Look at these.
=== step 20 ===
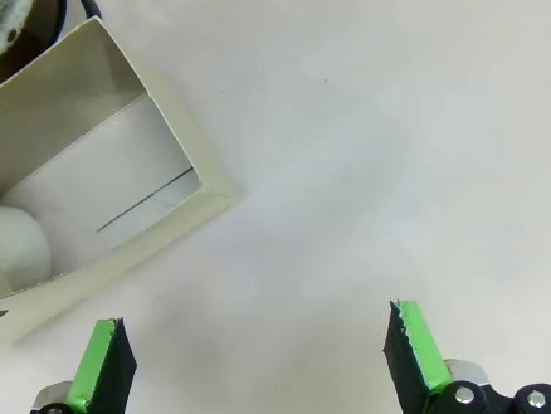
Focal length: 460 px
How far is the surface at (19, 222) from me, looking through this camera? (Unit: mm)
233 mm
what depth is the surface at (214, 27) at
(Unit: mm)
253 mm
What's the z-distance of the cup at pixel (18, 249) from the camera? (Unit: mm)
217 mm
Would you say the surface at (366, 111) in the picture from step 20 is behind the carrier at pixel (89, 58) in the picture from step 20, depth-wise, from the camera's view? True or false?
True
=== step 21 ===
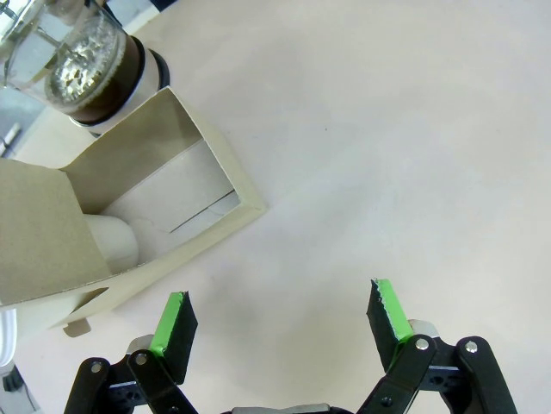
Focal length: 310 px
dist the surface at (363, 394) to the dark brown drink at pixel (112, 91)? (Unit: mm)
308 mm
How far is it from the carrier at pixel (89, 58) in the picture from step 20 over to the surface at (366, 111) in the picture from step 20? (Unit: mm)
148 mm
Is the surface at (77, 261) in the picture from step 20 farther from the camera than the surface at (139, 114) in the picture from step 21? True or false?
True
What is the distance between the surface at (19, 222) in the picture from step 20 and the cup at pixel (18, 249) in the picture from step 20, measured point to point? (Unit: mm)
23 mm
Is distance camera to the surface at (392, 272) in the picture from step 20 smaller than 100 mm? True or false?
False
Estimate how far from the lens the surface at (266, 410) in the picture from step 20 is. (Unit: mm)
235 mm
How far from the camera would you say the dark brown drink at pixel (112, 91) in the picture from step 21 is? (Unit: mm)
194 mm
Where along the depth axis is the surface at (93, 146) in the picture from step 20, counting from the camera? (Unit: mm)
253 mm
